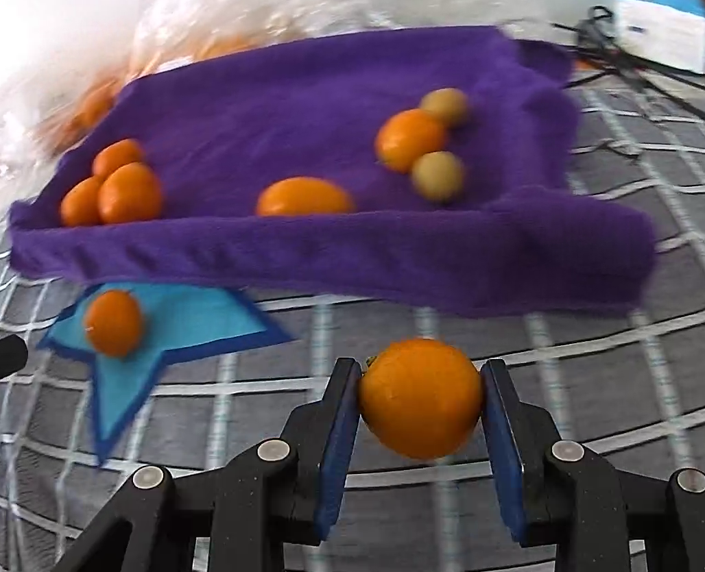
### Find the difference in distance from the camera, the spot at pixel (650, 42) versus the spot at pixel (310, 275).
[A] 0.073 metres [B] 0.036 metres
[A]

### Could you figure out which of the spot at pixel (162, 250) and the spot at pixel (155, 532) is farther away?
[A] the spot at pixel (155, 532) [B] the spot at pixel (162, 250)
[B]

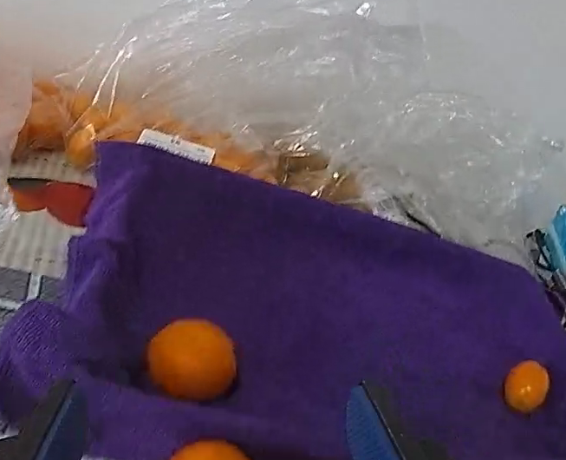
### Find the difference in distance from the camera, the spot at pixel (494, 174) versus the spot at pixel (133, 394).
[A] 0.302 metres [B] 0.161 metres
[A]

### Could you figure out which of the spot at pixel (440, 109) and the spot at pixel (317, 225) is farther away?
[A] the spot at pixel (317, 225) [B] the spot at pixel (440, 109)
[B]

